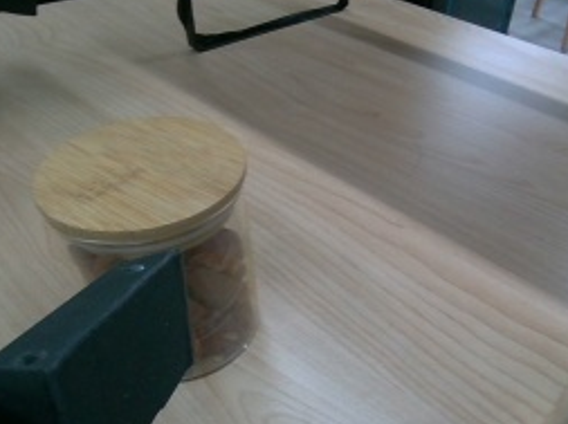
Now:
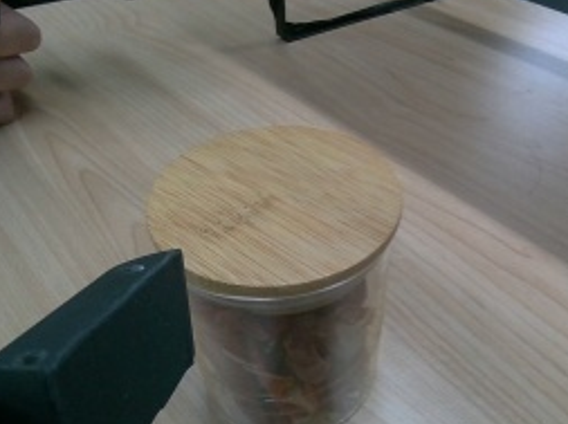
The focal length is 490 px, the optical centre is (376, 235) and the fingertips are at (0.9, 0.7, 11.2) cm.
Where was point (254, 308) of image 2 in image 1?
[119, 252]
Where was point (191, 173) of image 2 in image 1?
[73, 155]
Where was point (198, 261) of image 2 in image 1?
[72, 217]
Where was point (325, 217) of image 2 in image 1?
[180, 182]
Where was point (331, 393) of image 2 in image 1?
[214, 338]
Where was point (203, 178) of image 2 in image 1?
[82, 158]
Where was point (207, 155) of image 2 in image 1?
[88, 141]
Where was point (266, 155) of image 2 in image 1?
[138, 139]
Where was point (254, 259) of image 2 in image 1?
[118, 213]
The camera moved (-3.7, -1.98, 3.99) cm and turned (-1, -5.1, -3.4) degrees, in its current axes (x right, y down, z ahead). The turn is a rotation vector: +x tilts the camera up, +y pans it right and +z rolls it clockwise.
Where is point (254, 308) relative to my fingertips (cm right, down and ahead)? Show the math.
Match in image 1: (119, 252)
Lens distortion: small
Corrected for the turn = (119, 252) rotated by (1, 5.1, 3.4) degrees = (172, 230)
Parallax in x = 172 - 254 = -82 px
Pixels from centre = 172 - 376 = -204 px
Depth = (focal length * move right - pixels from centre * move ahead) / parallax = (490 * (-3.7) - (-204) * 3.99) / (-82) = (-1813 - (-813.96)) / (-82) = -999.04 / (-82) = 12.2 cm
Right of the camera = (x - centre x) * depth / focal length = (254 - 376) * 12.2 / 490 = -3.0 cm
Down from the camera = (y - centre y) * depth / focal length = (308 - 235) * 12.2 / 490 = 1.8 cm
From the fingertips = (right, down, depth) - fingertips = (-3.0, 1.8, 12.2) - (0.9, 0.7, 11.2) = (-3.9, 1.1, 1.0) cm
Would the fingertips close on that exact spot? maybe
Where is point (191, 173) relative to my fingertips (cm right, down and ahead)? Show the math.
Match in image 1: (73, 155)
Lens distortion: small
Corrected for the turn = (73, 155) rotated by (1, 5.1, 3.4) degrees = (135, 134)
Parallax in x = 135 - 191 = -56 px
Pixels from centre = 135 - 376 = -241 px
Depth = (focal length * move right - pixels from centre * move ahead) / parallax = (490 * (-3.7) - (-241) * 3.99) / (-56) = (-1813 - (-961.59)) / (-56) = -851.41 / (-56) = 15.2 cm
Right of the camera = (x - centre x) * depth / focal length = (191 - 376) * 15.2 / 490 = -5.7 cm
Down from the camera = (y - centre y) * depth / focal length = (173 - 235) * 15.2 / 490 = -1.9 cm
From the fingertips = (right, down, depth) - fingertips = (-5.7, -1.9, 15.2) - (0.9, 0.7, 11.2) = (-6.6, -2.6, 4.0) cm
Would the fingertips close on that exact spot? no
